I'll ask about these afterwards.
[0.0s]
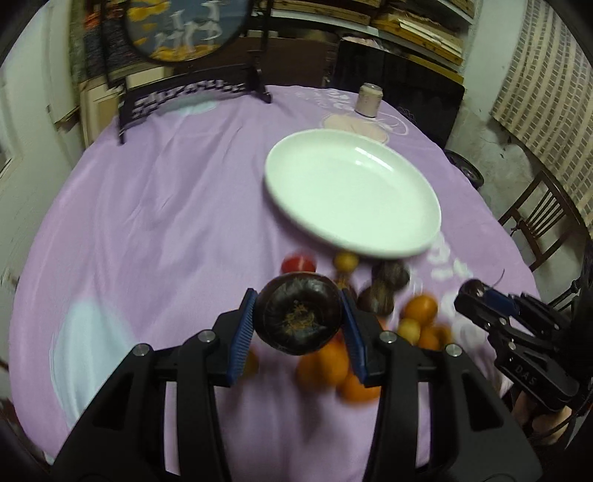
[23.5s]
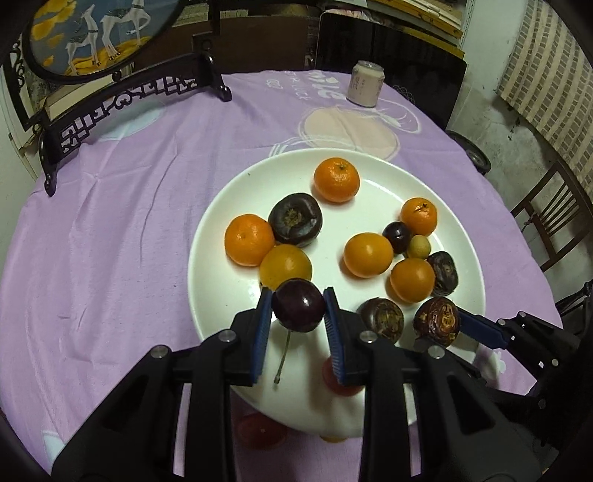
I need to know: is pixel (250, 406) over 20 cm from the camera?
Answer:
no
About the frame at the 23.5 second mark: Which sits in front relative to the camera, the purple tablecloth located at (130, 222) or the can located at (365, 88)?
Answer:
the purple tablecloth
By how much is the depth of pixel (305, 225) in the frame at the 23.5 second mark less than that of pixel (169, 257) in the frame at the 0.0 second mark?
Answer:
3.7 cm
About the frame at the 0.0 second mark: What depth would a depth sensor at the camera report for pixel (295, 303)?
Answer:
9.8 cm
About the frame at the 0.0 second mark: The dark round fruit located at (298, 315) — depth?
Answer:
9.8 cm
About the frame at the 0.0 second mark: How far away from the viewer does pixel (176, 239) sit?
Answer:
22.5 cm
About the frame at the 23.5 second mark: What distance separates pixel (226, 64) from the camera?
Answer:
78.7 cm
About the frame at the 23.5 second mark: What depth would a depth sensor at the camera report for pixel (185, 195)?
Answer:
21.7 cm
